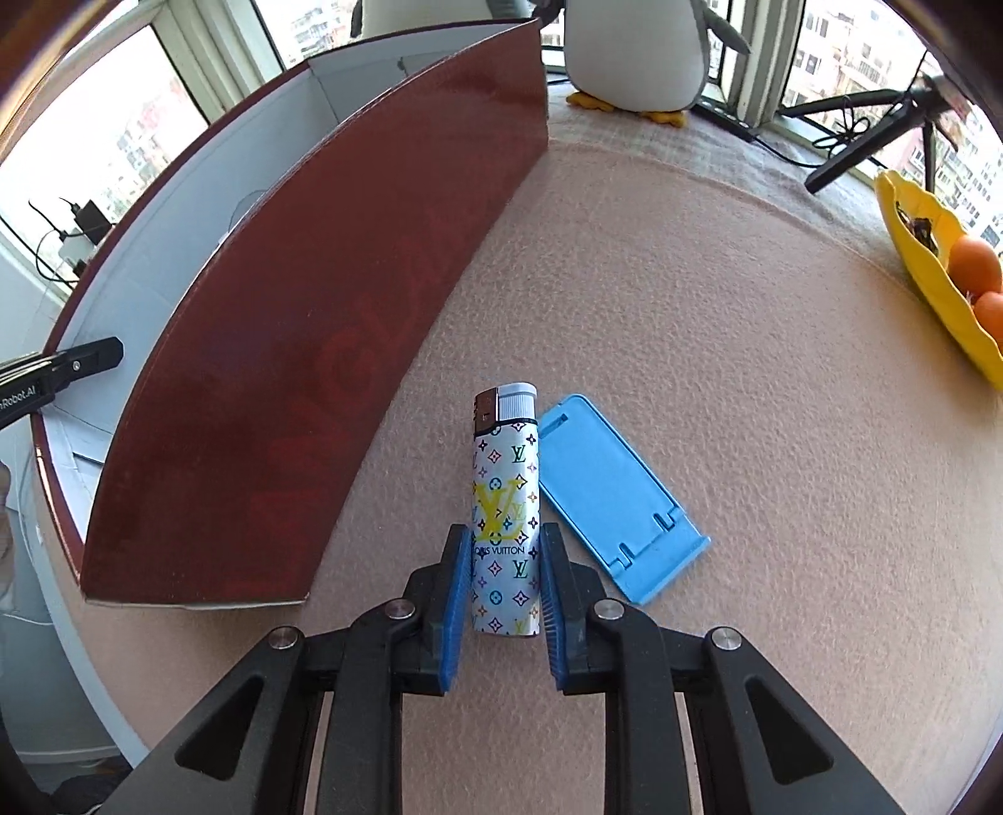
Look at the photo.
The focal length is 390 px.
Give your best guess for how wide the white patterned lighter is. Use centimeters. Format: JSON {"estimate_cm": 2.1}
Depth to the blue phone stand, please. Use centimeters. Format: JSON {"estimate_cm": 13.5}
